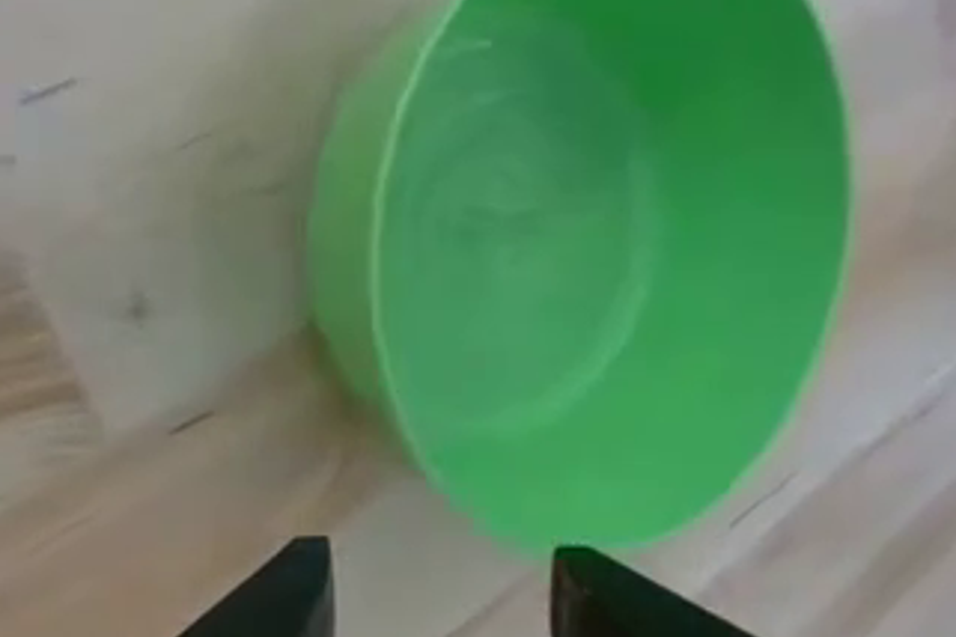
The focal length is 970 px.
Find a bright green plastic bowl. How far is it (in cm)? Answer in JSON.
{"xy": [582, 212], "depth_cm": 22.0}
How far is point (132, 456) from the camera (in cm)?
18.4
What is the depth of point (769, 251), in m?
0.214
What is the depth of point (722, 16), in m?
0.191
